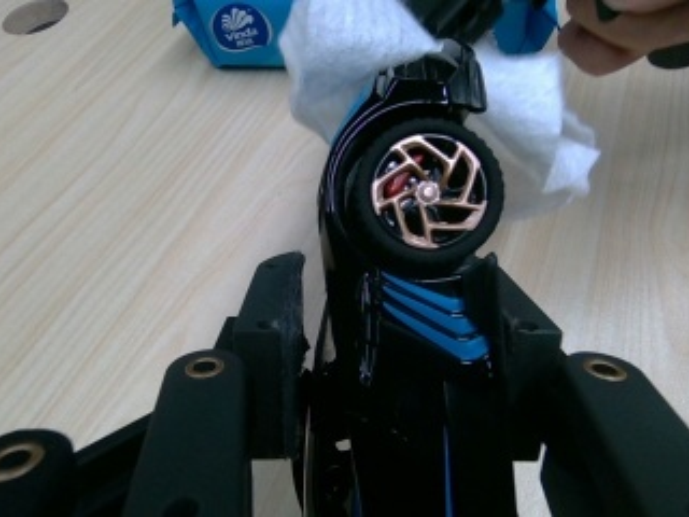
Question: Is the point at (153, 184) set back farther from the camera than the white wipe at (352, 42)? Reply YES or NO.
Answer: YES

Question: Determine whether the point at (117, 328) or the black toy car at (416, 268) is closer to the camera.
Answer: the black toy car at (416, 268)

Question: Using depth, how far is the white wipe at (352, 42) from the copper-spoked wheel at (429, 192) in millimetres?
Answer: about 31 mm

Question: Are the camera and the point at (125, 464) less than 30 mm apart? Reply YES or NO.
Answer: NO

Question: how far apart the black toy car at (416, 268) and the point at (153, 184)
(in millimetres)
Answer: about 207 mm

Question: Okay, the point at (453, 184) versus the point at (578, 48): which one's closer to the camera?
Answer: the point at (453, 184)

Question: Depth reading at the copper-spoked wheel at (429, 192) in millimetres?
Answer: about 79 mm

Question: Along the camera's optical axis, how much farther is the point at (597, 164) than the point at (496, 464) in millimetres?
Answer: about 172 mm

